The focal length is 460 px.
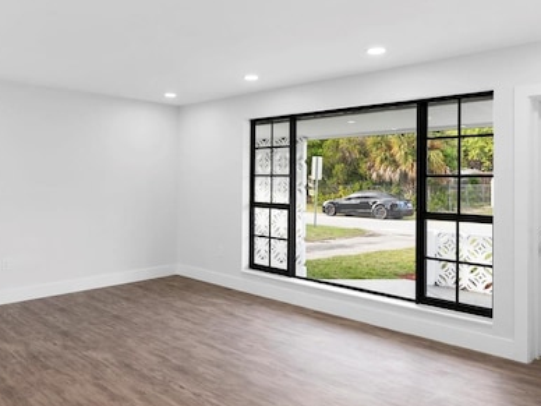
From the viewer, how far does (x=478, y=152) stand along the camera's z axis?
4.29 metres

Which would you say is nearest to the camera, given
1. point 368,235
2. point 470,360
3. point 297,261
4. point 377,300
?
point 470,360

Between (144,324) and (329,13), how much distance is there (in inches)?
133

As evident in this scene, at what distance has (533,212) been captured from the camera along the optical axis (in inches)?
160

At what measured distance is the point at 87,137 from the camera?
19.2ft

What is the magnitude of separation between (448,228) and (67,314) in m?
3.96

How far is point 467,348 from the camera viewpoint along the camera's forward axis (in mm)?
4294

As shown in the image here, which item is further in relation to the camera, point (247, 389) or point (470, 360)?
point (470, 360)

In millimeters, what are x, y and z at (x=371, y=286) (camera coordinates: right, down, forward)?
(1583, 1314, 7723)

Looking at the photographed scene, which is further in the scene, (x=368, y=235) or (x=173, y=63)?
(x=368, y=235)

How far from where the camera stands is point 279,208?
5.92 metres

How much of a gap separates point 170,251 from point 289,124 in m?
2.71

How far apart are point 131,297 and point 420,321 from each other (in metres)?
3.26

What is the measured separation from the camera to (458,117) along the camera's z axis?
4.42 m

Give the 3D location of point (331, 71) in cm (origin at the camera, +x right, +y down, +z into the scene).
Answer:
(62, -137, 480)

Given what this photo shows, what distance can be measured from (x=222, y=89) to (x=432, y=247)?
301 cm

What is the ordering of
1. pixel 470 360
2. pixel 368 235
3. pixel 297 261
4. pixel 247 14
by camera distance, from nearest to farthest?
1. pixel 247 14
2. pixel 470 360
3. pixel 297 261
4. pixel 368 235

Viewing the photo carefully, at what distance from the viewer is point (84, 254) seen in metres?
5.92

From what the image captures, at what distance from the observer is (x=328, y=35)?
11.7ft

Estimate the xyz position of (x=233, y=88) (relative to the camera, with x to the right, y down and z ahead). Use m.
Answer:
(-0.47, -1.42, 5.62)

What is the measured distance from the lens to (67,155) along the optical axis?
5.67 meters

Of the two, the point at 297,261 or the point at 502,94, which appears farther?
the point at 297,261

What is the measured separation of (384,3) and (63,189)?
175 inches
